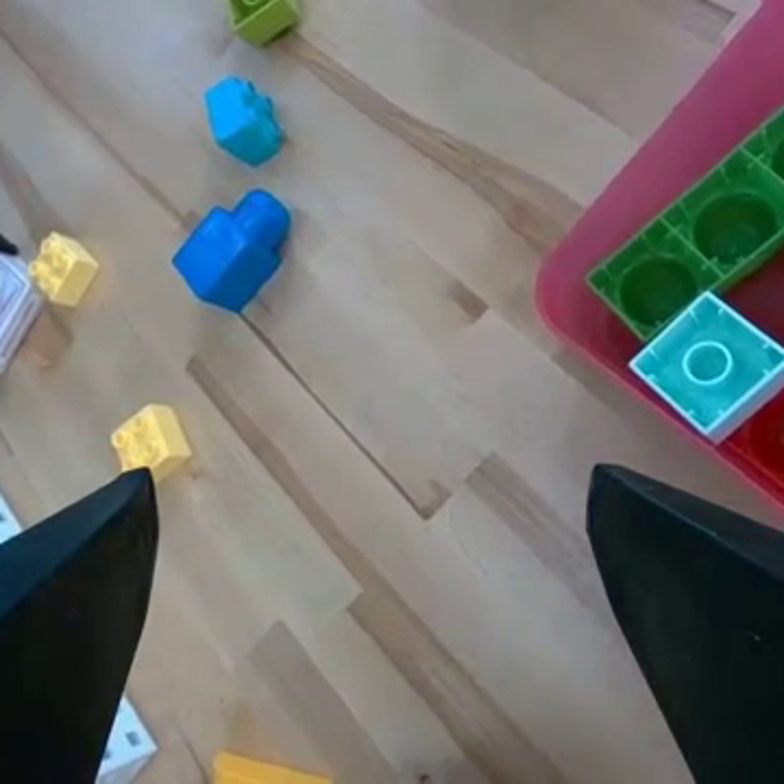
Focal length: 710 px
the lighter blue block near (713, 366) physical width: 3.4 cm.
